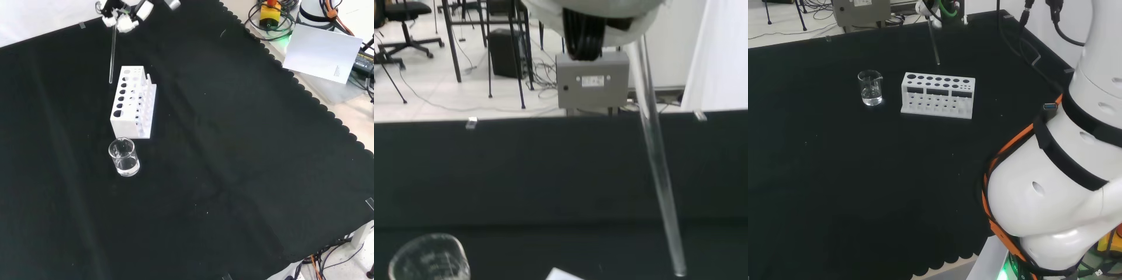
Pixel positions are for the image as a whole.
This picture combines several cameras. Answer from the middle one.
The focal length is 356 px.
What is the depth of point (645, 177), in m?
0.597
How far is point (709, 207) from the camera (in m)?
0.531
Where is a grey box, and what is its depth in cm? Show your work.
Position in the image: (591, 82)
Endpoints: (557, 82), (627, 78)
Size in pixels = √((627 − 557)² + (82 − 78)²) = 70 px
Physical size ≈ 43.3 cm
Distance from the camera = focal length × physical size ÷ size in pixels = 356 × 43.3 ÷ 70 = 220.2 cm
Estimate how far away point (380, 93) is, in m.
2.868
